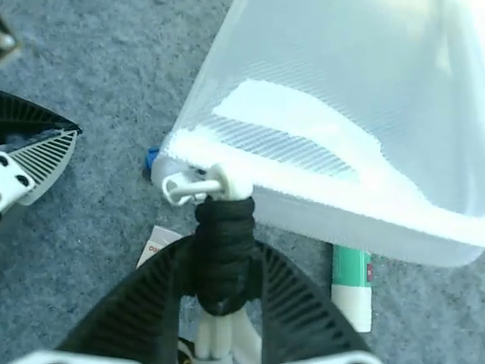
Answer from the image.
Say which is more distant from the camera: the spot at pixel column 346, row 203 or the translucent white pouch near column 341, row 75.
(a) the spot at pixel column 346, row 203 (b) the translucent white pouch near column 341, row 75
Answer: b
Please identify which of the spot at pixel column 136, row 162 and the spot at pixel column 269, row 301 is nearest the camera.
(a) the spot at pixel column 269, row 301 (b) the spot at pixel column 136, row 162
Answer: a
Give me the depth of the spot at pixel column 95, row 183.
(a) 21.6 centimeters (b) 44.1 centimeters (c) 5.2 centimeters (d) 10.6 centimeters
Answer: a
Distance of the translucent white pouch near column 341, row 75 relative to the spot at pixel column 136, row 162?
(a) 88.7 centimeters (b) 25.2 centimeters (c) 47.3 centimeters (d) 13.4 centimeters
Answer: d
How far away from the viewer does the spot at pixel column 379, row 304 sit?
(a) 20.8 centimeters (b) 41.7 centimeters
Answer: a
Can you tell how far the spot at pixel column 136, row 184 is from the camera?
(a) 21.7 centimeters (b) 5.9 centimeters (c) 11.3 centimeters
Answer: a
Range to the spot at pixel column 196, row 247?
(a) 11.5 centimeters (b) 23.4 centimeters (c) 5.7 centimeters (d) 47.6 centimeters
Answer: a
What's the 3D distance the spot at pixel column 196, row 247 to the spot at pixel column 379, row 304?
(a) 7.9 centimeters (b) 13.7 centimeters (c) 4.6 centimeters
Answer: b
